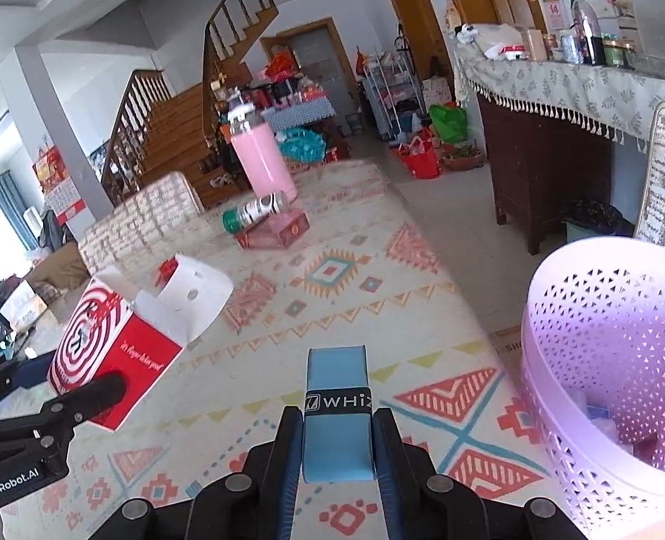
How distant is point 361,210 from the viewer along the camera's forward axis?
45.0 centimetres

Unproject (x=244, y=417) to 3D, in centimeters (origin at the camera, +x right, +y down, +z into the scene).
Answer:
(-6.3, 10.3, 22.2)

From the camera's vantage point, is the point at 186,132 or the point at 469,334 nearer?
the point at 469,334

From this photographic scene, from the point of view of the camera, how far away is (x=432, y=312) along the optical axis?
249 mm

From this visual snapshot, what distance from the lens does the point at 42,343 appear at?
57.5cm

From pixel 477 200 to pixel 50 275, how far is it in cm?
222.5

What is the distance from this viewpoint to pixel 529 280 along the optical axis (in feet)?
4.287

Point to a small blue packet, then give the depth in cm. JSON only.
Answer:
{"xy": [336, 418], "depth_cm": 11.4}

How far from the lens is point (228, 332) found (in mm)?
319

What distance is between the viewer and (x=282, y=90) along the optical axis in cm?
299.5

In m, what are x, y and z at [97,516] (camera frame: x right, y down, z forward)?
(-0.193, 0.186, 0.172)

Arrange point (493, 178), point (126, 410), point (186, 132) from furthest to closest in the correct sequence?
point (186, 132), point (493, 178), point (126, 410)

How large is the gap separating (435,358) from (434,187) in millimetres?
2386

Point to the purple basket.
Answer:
(645, 366)

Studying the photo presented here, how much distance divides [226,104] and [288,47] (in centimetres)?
212.8

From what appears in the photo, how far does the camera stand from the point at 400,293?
0.280 m

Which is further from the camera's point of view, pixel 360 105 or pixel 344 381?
pixel 360 105

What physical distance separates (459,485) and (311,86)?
318.8 cm

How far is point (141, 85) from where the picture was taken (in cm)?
398.2
